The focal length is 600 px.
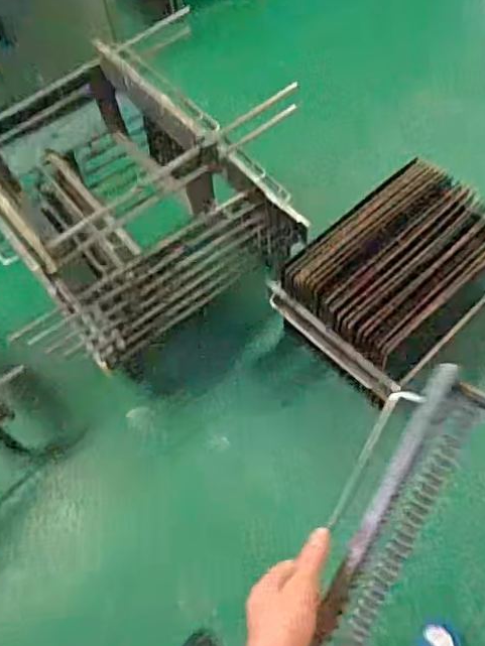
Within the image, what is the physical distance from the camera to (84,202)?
4.627 feet

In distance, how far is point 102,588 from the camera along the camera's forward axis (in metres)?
1.48

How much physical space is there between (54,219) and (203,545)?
0.85m

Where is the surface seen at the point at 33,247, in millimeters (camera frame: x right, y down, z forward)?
(-361, -133, 1053)

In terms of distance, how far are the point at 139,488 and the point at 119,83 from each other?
0.97 meters

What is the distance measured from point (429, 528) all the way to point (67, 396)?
0.89 meters

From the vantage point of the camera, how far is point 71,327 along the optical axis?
1360mm

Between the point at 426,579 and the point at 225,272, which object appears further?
the point at 225,272

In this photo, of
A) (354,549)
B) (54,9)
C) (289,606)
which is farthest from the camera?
(54,9)

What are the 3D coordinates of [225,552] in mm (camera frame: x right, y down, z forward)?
(-39, 544, 1475)

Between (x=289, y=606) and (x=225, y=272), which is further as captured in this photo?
(x=225, y=272)

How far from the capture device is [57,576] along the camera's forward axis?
148.4 cm

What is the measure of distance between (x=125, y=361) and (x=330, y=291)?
52.0cm

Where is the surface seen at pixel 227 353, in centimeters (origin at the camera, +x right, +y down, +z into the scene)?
(-3.7, 7.4, 152.5)

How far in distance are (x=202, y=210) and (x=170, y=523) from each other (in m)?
0.76

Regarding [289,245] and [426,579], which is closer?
[426,579]

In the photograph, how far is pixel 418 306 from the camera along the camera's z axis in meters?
1.37

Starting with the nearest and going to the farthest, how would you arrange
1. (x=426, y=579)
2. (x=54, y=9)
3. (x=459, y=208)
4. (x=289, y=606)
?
(x=289, y=606), (x=426, y=579), (x=459, y=208), (x=54, y=9)

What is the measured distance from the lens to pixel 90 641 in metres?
1.46

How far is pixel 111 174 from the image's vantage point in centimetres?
147.8

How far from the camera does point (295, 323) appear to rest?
1.48 meters

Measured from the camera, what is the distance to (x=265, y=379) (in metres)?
1.51

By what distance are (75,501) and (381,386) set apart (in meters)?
0.79
